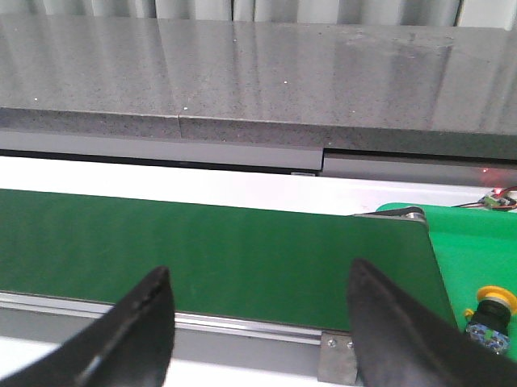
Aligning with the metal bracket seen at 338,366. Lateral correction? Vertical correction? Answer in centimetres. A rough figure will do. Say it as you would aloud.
Seven centimetres right, then nineteen centimetres down.
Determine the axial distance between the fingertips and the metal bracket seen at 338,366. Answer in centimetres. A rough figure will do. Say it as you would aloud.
Sixteen centimetres.
